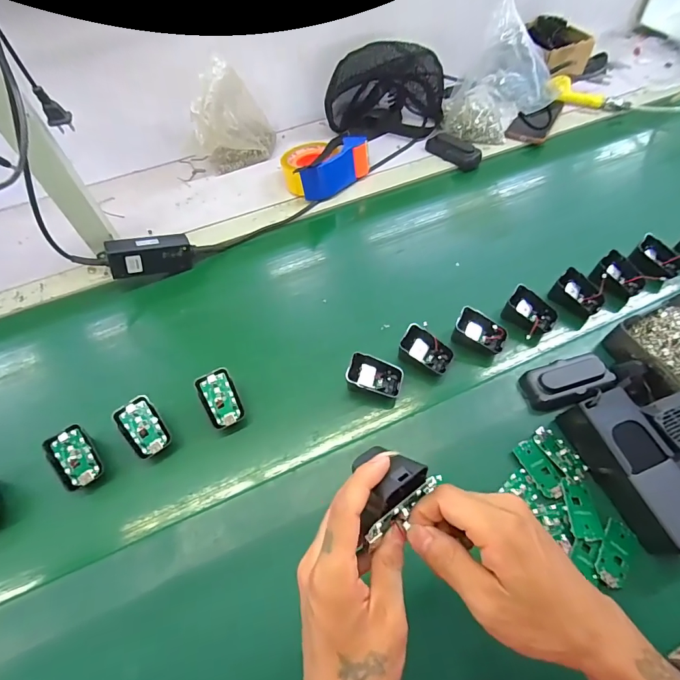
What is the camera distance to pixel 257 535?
42.3 centimetres

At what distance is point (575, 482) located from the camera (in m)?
0.430

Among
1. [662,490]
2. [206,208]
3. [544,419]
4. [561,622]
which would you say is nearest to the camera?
[561,622]

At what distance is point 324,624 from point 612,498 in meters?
0.372

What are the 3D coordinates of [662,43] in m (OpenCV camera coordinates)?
(0.813, -0.749, 0.989)

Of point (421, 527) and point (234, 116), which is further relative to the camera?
point (234, 116)

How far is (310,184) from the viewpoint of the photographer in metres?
0.686

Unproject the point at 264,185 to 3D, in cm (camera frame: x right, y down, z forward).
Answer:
(-14.4, -29.6, 75.2)

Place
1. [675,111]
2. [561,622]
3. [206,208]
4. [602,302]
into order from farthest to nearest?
[675,111], [206,208], [602,302], [561,622]

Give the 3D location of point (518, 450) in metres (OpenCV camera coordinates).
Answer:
(0.205, 0.127, 0.451)

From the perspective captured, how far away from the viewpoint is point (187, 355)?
2.218ft

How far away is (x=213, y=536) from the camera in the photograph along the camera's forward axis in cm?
41.0

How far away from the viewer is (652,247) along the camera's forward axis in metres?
0.594

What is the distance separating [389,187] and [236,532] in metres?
0.614

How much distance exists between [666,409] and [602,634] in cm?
30.4

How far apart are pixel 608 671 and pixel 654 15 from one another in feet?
4.811

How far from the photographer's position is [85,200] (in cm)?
53.8

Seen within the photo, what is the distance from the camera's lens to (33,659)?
1.282 feet

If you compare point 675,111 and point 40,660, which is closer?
point 40,660

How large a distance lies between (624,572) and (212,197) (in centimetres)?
80.8

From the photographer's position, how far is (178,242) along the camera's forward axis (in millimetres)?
609

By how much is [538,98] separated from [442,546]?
748 millimetres

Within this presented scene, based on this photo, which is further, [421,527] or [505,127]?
[505,127]
